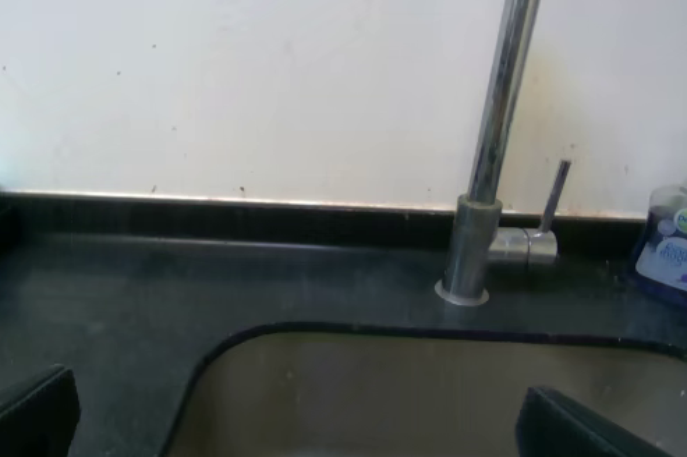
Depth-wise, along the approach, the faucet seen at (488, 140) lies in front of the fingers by 299 mm.
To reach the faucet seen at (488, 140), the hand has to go right.
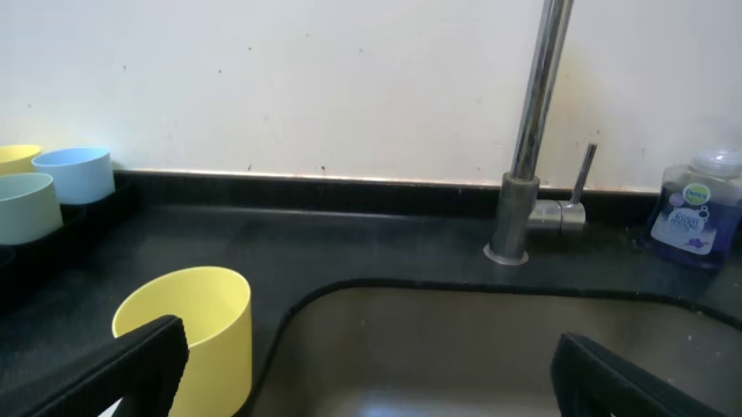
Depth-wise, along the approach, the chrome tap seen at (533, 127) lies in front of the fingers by 297 mm.
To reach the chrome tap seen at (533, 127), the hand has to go right.
